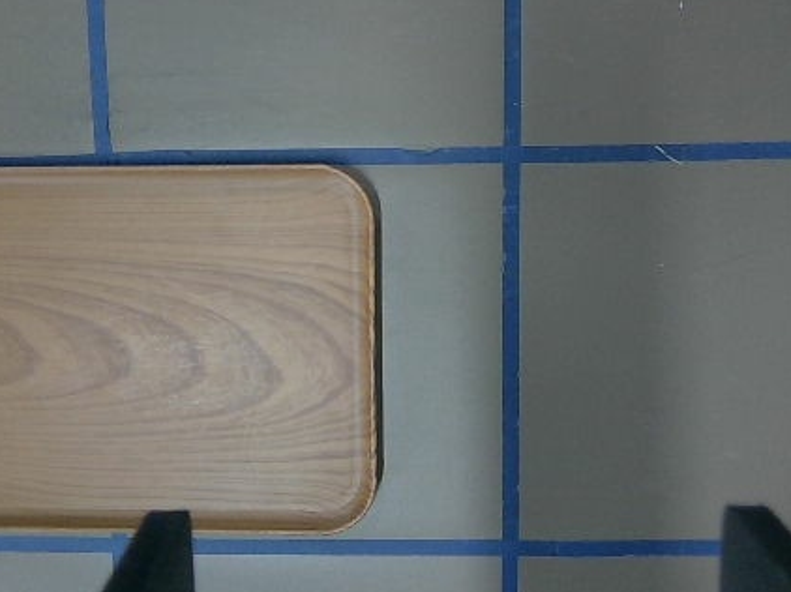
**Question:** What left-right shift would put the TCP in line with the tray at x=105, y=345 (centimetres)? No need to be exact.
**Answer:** 19 to the left

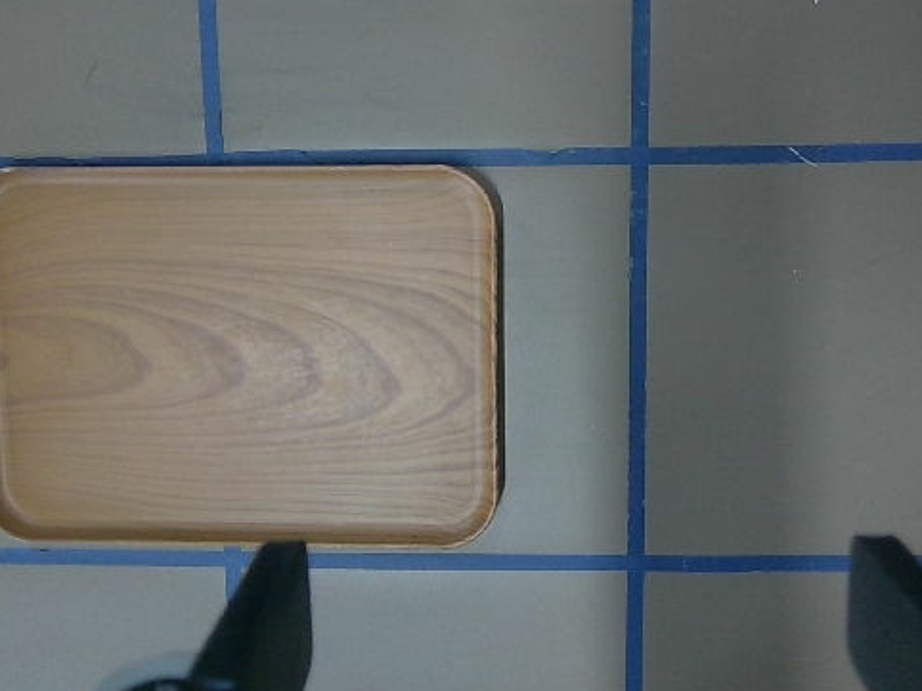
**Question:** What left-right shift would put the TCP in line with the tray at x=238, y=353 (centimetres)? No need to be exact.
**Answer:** 17 to the left

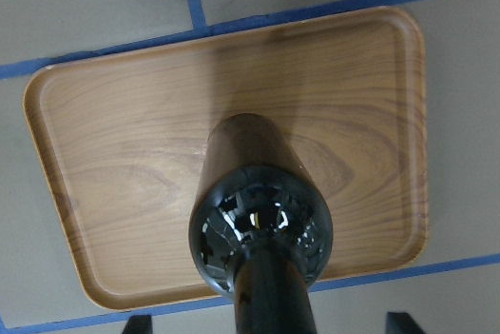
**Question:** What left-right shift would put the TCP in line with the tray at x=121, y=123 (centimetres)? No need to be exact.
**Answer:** 10 to the left

